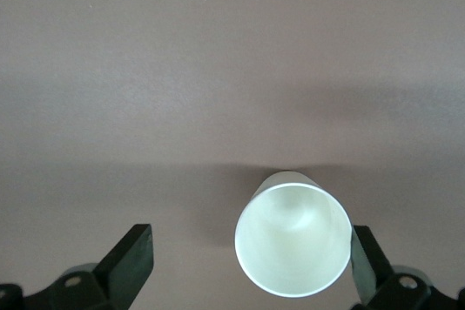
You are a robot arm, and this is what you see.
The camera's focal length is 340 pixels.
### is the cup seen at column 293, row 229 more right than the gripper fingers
Yes

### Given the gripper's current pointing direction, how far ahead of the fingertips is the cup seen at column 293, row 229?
13.3 cm ahead.

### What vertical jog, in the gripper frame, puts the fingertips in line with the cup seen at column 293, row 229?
Move the gripper 5.1 cm down.

